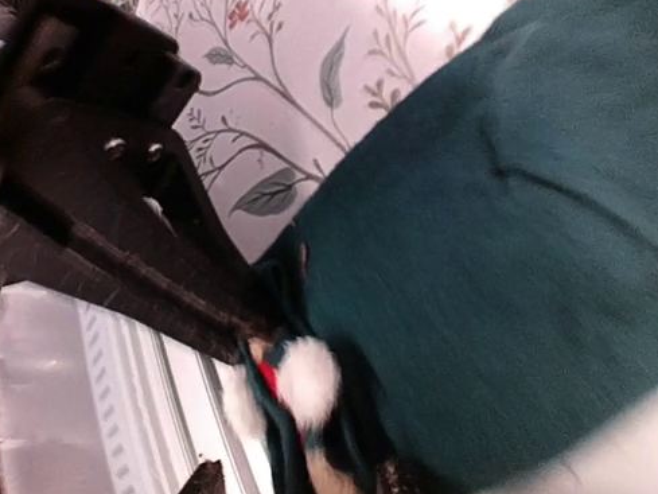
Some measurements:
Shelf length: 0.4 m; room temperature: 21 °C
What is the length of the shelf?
0.4 m

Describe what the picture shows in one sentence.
A black gripper is holding dark teal cloth with fluffy white pompoms by it, in front of a pale surface patterned with leaves and branches.

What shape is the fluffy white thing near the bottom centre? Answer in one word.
Round

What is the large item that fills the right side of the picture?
Dark teal fabric

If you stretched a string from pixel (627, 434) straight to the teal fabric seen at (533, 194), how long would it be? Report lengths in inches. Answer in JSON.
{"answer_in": 2.0}

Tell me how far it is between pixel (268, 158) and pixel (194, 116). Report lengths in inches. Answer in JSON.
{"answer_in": 2.5}

